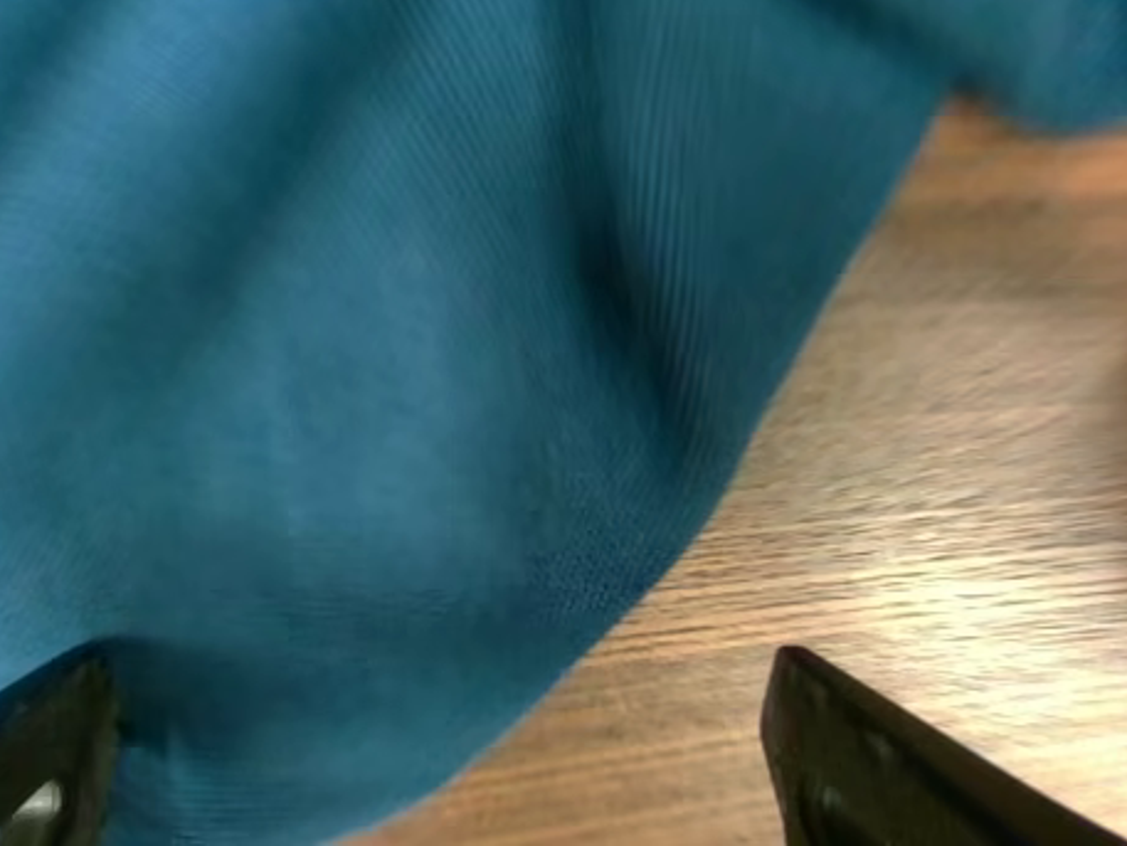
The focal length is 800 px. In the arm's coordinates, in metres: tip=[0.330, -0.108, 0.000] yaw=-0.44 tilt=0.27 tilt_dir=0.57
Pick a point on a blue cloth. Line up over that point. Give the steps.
Blue cloth: pixel (240, 287)
Spot straight below the gripper: (428, 641)
Offset right in the picture ≈ -0.022 m
Offset up in the picture ≈ 0.047 m
Picture right, in the arm's axes = (cos(yaw), sin(yaw)) = (cos(-0.44), sin(-0.44)) = (0.905, -0.426)
Picture up, in the arm's axes = (-sin(yaw), cos(yaw)) = (0.426, 0.905)
Move = offset right × picture right + offset up × picture up = -0.022 × (0.905, -0.426) + 0.047 × (0.426, 0.905) = (0.000, 0.052) m
Target = tip + move = (0.330, -0.108) + (0.000, 0.052) = (0.330, -0.056) m
Distance to move = √(0.000² + 0.052²) = 0.052 m
Already lined up (within 0.02 m)? 0.052 ≥ 0.02, so no
